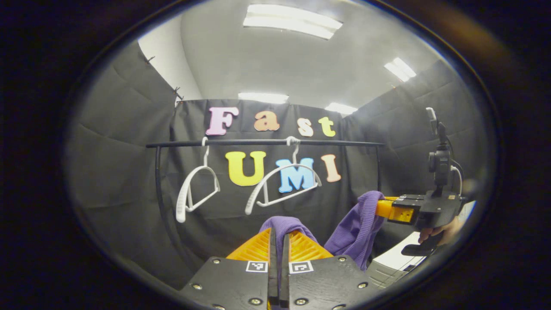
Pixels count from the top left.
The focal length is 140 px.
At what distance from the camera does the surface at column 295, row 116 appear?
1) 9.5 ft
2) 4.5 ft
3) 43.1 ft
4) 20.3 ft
2
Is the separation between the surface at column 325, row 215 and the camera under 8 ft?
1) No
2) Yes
2
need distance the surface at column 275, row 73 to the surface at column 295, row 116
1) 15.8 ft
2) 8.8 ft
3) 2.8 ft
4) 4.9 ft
4
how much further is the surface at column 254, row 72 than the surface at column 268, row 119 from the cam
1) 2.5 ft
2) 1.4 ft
1
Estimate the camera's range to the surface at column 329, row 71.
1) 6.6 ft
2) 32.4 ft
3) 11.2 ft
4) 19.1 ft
1
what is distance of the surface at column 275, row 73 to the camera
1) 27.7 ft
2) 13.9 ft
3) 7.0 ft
3
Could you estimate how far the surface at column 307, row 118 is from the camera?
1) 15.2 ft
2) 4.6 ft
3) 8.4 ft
2
